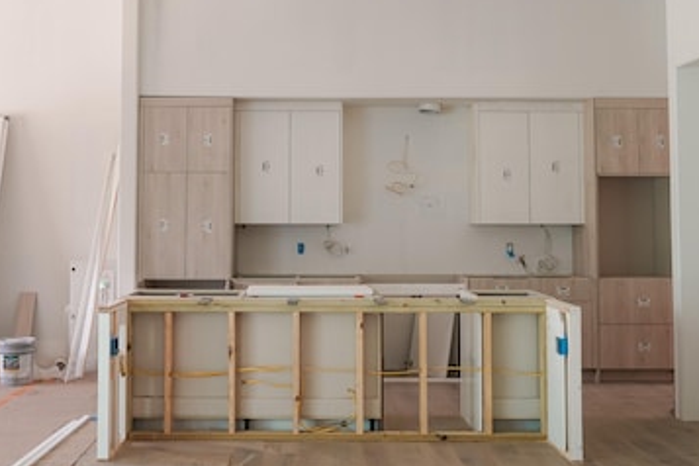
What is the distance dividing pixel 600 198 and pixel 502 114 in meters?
1.24

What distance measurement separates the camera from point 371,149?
718 centimetres

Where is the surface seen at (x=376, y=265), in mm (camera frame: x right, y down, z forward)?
(246, 290, 7194)

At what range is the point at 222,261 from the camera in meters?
6.50

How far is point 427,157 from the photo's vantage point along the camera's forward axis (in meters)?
7.21

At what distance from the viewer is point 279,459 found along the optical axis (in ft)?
14.4

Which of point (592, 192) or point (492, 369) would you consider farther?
point (592, 192)

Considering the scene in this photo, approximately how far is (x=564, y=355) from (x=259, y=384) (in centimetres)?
182

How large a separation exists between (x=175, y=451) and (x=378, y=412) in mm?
1242

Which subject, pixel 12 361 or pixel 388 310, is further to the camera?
pixel 12 361

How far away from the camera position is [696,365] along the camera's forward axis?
18.0 feet

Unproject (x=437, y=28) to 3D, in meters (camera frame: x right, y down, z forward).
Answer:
(0.76, -1.78, 6.65)

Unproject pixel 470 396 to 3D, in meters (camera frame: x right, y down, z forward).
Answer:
(0.79, 1.06, 5.20)

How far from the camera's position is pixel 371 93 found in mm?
6625

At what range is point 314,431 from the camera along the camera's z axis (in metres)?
4.78

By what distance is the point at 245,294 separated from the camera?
4814 millimetres

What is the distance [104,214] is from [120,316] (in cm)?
250

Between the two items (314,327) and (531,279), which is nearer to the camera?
(314,327)

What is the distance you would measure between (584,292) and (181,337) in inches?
139

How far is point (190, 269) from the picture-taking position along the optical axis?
6498 millimetres

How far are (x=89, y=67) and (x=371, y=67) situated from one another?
8.55 ft
